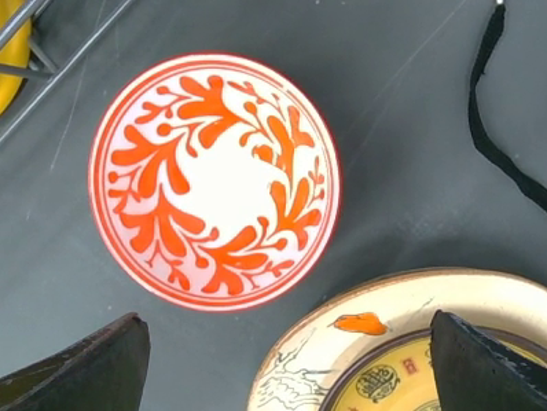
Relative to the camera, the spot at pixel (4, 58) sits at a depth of 0.287 meters.
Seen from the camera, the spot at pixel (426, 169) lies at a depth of 0.285 meters.
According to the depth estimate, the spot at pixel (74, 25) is 0.304 meters from the camera.
